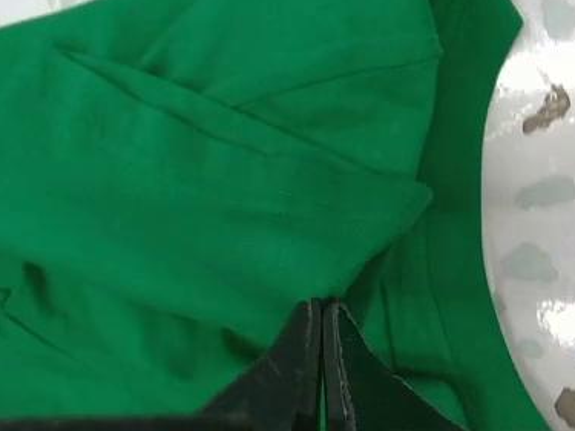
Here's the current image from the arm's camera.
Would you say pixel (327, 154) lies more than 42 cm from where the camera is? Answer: No
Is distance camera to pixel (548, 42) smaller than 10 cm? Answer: No
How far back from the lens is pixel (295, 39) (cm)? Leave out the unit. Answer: 20.4
